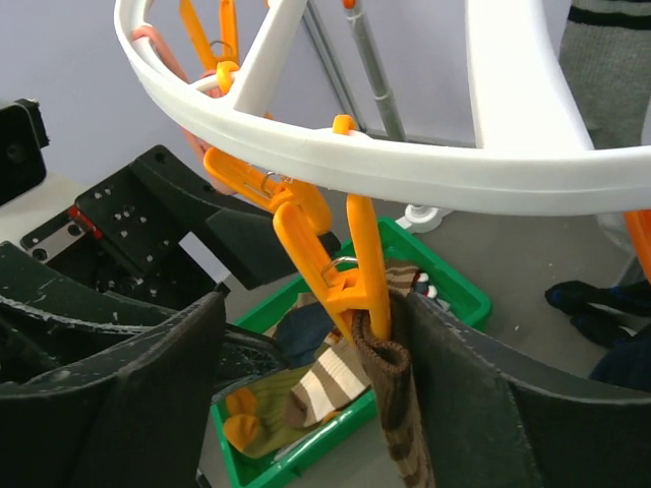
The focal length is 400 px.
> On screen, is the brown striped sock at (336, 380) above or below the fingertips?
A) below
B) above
A
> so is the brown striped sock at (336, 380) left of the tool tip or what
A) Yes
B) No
B
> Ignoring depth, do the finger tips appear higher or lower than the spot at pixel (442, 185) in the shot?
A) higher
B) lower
B
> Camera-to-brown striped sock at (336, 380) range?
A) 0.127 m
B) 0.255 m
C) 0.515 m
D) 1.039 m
C
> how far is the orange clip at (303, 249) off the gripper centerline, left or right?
0.003 m left.
